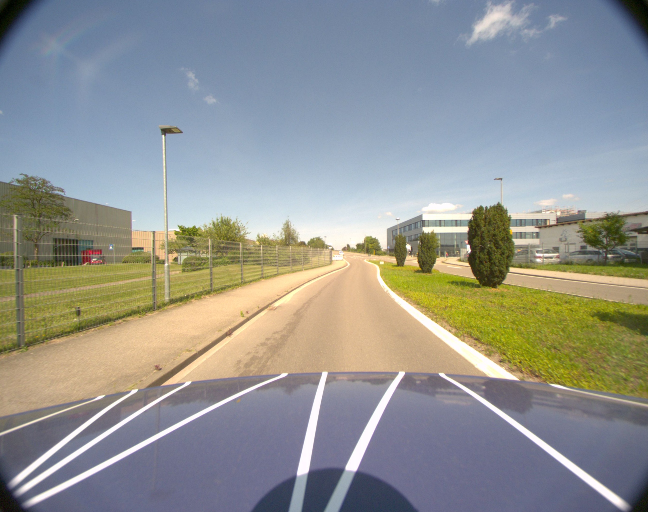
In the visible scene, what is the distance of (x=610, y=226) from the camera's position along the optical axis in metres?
13.6

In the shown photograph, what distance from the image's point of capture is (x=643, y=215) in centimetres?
2848

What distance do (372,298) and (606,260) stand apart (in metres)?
21.5

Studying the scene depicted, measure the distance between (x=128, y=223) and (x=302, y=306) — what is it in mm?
63180

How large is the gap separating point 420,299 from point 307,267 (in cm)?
1776

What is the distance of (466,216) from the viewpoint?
76.5 m

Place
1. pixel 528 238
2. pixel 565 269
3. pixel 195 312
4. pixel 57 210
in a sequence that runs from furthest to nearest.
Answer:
pixel 528 238, pixel 57 210, pixel 565 269, pixel 195 312

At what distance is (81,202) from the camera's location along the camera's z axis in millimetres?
41890

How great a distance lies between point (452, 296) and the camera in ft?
27.2

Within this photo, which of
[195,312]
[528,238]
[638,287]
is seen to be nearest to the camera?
[195,312]

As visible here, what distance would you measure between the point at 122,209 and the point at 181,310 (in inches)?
2404

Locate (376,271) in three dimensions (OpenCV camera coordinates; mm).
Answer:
(4791, 1237, 21189)

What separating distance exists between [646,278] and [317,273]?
1712 centimetres

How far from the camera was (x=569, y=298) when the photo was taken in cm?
783

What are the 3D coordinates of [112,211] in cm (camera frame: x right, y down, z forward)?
(-4493, -981, 4804)

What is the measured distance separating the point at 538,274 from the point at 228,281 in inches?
761

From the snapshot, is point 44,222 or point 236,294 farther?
point 44,222

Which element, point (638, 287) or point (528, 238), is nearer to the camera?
point (638, 287)

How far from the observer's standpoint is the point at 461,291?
9.23 m

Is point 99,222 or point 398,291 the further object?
point 99,222

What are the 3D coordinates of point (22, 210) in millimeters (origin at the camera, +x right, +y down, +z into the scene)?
(-44898, -7099, 33787)

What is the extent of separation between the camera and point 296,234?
4456 cm

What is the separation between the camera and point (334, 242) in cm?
4773
